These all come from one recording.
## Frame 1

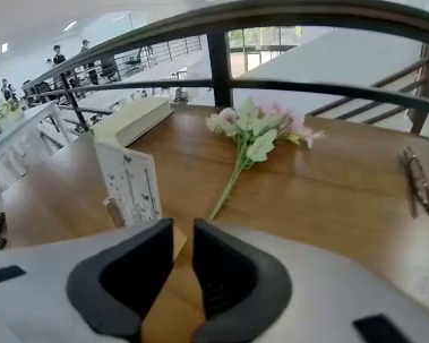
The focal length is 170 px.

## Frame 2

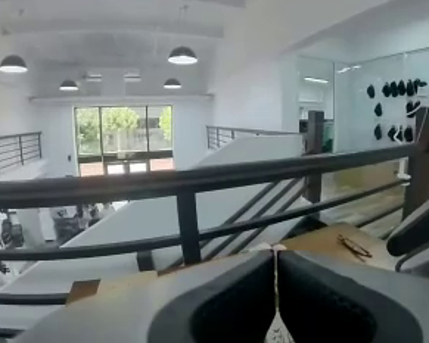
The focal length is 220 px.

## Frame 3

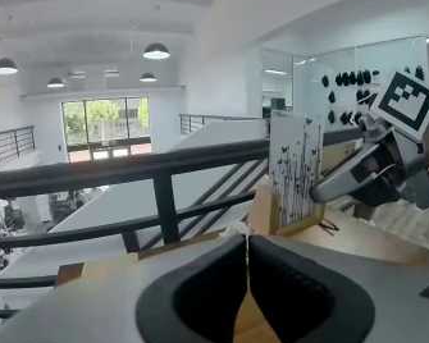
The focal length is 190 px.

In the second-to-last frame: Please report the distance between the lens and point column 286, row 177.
I'd estimate 811 mm.

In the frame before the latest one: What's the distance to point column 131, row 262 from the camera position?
Its depth is about 2164 mm.

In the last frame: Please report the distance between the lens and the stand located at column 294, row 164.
Estimated at 212 mm.

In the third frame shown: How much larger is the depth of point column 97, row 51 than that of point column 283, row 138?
It's 4519 mm farther away.

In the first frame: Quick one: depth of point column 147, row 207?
It's roughly 169 mm from the lens.

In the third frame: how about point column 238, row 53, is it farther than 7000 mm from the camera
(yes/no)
No

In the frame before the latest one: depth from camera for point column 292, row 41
Depth: 2593 mm.

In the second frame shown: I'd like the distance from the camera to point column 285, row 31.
Depth: 2712 mm.

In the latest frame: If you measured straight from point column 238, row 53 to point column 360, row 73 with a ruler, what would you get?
Straight line: 2366 mm.

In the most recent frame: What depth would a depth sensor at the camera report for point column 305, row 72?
Depth: 3773 mm.

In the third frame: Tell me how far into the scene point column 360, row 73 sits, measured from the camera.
2670 mm or so.

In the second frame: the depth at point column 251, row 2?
3496 mm or so.

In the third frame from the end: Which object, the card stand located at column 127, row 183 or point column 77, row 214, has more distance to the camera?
That's point column 77, row 214.

